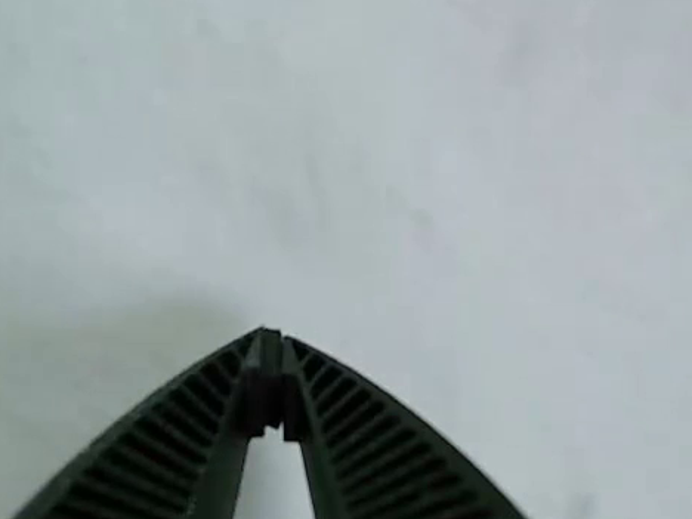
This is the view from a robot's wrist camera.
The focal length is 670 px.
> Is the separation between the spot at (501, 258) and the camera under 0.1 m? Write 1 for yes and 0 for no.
0
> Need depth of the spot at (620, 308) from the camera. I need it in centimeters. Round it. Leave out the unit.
15
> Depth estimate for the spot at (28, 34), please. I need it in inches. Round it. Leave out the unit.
6
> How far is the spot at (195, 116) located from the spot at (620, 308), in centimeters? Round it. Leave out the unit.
10
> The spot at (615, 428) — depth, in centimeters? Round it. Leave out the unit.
15
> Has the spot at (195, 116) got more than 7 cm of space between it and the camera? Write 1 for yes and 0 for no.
1
